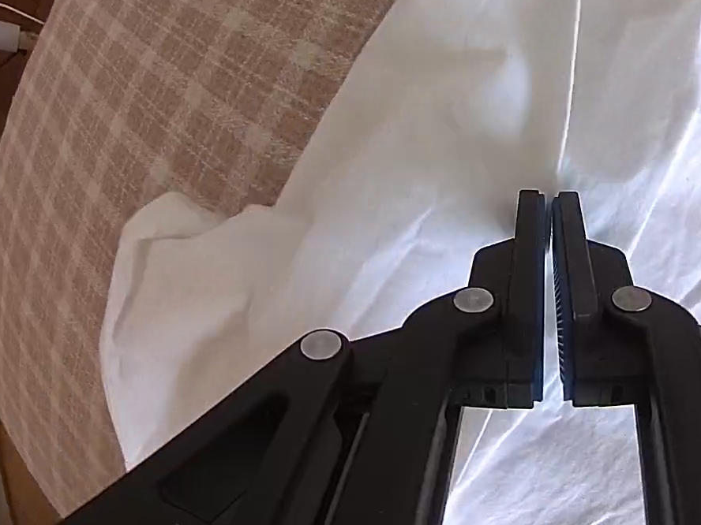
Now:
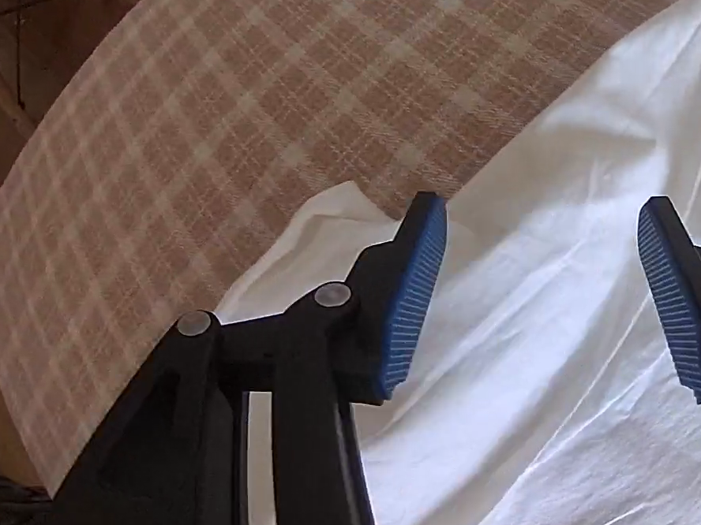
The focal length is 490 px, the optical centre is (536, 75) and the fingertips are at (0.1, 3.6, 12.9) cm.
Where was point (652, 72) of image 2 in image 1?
out of view
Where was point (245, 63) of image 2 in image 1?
[111, 83]
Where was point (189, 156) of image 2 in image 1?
[85, 198]
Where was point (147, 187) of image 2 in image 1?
[63, 241]
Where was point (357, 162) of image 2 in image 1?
[212, 160]
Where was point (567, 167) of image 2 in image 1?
[397, 110]
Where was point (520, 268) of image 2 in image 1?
[347, 260]
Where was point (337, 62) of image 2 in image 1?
[183, 53]
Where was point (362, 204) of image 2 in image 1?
[180, 216]
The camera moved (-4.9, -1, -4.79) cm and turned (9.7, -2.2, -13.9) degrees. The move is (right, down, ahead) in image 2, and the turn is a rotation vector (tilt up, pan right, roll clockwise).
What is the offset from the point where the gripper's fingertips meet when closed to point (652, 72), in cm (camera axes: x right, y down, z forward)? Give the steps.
Same point in image 1: out of view, so can't triangulate
Depth ≈ 19.6 cm
Right of the camera = (x − centre x) × depth / focal length = (652 − 536) × 19.6 / 490 = 4.6 cm
Down from the camera = (y − centre y) × depth / focal length = (72 − 75) × 19.6 / 490 = -0.1 cm
From the fingertips = (right, down, depth) − fingertips = (4.6, -0.1, 19.6) − (0.1, 3.6, 12.9) = (4.5, -3.7, 6.7) cm
Between the fingers? no
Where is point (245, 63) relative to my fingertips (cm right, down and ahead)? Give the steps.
Same point in image 1: (111, 83)
Lens distortion: too large to triangulate
Depth ≈ 23.9 cm
Right of the camera ≈ -16.3 cm
Down from the camera ≈ -0.7 cm
From the fingertips = (right, down, depth) − fingertips = (-16.3, -0.7, 23.9) − (0.1, 3.6, 12.9) = (-16.4, -4.3, 11.0) cm
Between the fingers? no
